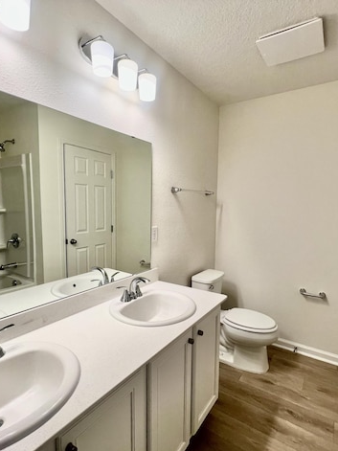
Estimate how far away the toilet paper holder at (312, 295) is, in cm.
215.1
